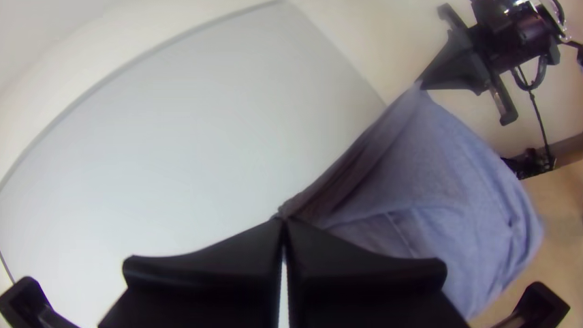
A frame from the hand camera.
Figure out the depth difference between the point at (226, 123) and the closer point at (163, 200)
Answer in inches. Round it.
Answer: 4
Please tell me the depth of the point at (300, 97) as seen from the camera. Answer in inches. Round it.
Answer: 33
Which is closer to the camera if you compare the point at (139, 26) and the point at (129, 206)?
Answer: point at (129, 206)
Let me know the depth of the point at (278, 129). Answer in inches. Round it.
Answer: 31
